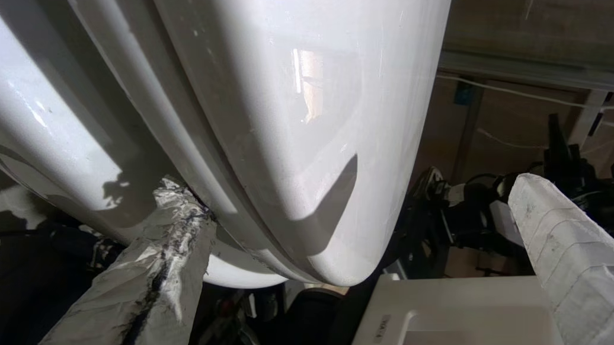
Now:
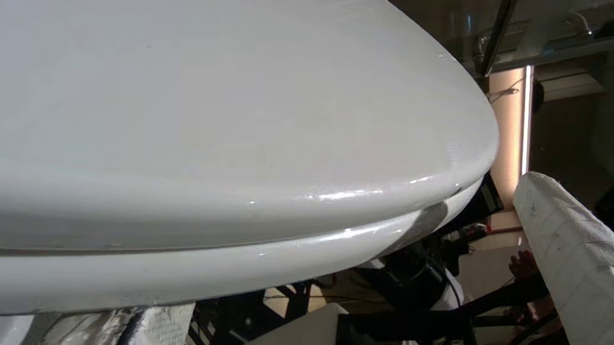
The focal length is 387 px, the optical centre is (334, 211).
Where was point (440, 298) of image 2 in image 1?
hidden
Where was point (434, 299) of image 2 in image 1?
hidden
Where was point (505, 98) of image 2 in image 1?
out of view
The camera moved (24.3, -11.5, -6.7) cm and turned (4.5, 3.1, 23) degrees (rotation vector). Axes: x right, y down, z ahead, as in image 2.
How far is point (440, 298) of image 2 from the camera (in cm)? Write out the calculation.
Same point in image 1: hidden, so can't triangulate
Depth ≈ 73.3 cm
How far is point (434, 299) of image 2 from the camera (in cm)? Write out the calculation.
Same point in image 1: hidden, so can't triangulate
Depth ≈ 73.1 cm
